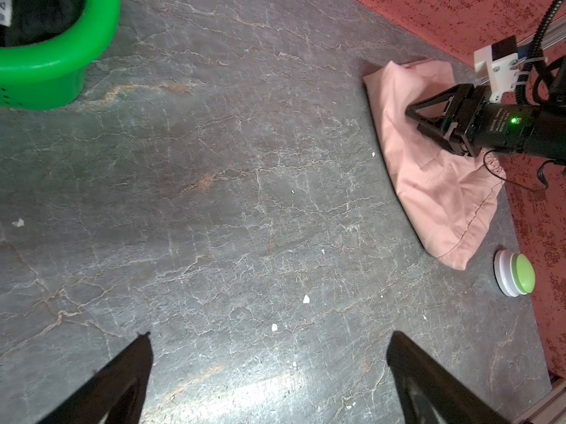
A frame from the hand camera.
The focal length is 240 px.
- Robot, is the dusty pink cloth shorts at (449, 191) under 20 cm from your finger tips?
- No
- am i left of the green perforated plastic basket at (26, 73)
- No
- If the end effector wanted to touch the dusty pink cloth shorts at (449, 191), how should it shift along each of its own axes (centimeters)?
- Right: 30.8 cm, down: 6.7 cm, forward: 31.1 cm
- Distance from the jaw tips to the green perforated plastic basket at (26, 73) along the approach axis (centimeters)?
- 7.9 cm
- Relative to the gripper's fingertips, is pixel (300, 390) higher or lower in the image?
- Lower
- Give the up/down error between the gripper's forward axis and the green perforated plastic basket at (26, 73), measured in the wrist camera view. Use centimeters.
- Up: 9.2 cm
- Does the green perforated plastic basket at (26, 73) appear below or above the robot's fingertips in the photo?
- Above
